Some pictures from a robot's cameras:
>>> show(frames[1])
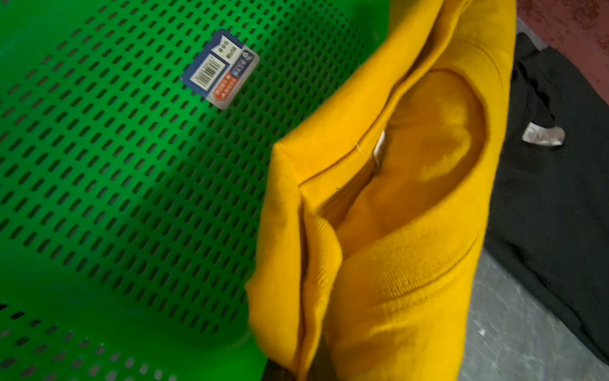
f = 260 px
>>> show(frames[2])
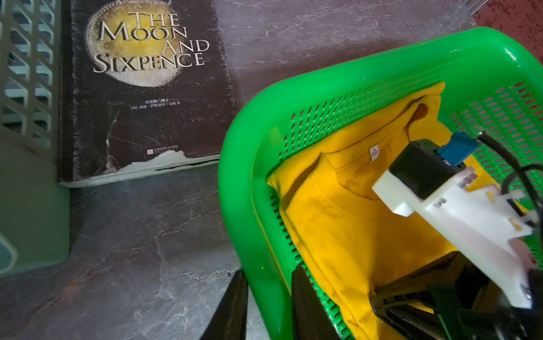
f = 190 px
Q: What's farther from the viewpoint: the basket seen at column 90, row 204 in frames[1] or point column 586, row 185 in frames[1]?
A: point column 586, row 185 in frames[1]
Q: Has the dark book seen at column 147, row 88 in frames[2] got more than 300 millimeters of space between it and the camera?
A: nope
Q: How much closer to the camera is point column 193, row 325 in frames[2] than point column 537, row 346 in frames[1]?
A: 75 millimeters
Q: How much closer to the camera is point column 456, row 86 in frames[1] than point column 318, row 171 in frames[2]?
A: 31 millimeters
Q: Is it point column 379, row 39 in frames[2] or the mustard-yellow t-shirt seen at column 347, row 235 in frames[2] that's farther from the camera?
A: point column 379, row 39 in frames[2]
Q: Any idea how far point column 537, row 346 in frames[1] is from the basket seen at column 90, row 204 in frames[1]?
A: 359 millimeters
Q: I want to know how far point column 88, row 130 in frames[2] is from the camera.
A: 163 millimeters
